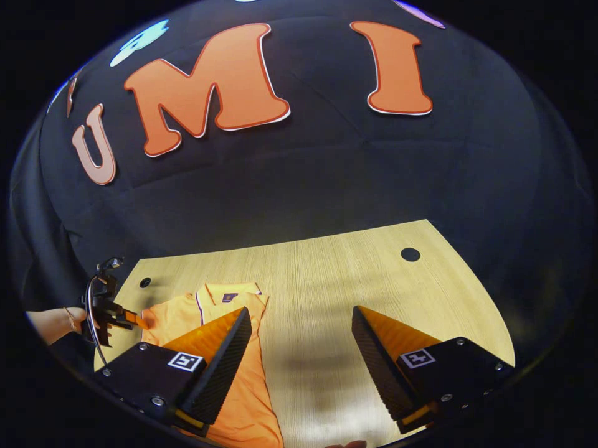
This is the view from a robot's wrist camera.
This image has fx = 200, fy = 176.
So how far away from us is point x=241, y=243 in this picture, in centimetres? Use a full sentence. The estimated depth of point x=241, y=243 from the camera is 58.0 cm.
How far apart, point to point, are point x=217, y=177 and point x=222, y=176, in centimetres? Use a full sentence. distance from point x=217, y=177 to point x=222, y=176 is roughly 1.1 cm
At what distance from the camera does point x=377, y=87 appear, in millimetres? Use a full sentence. The camera sees point x=377, y=87 at a depth of 262 mm.
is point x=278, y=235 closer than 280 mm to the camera nope
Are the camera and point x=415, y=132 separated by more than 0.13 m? yep
